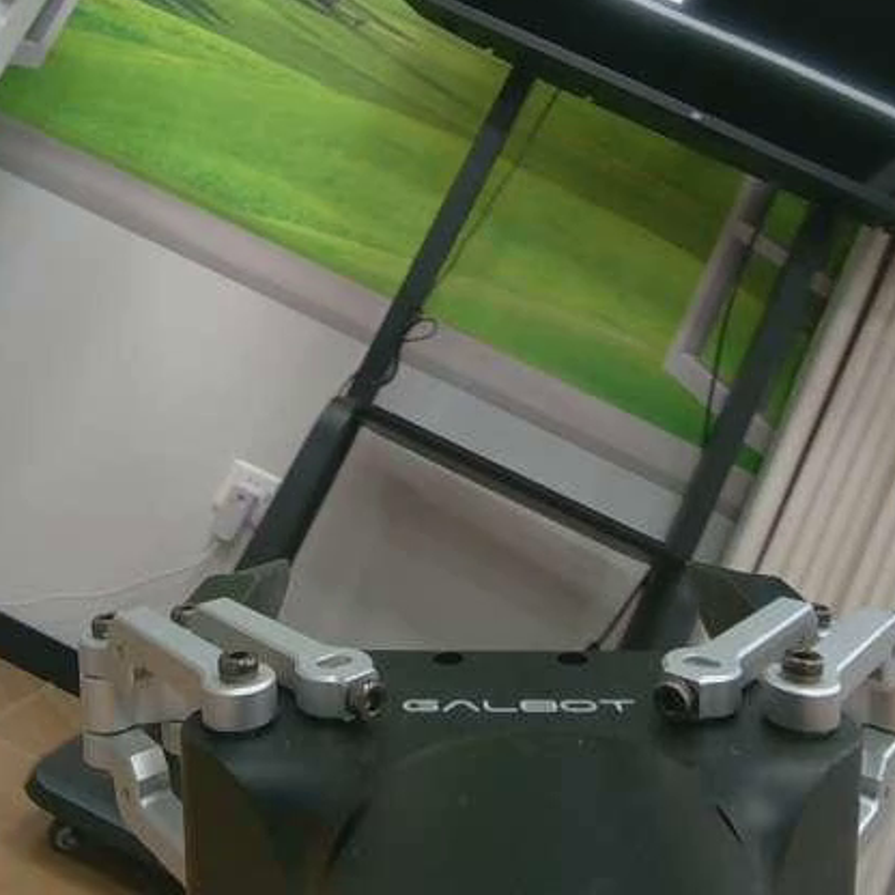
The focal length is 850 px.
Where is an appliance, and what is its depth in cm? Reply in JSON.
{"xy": [868, 33], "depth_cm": 118.6}
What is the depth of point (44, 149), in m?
1.386
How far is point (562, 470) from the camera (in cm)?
135.4
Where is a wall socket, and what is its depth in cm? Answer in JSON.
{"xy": [246, 495], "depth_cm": 130.4}
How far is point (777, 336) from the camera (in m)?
1.251
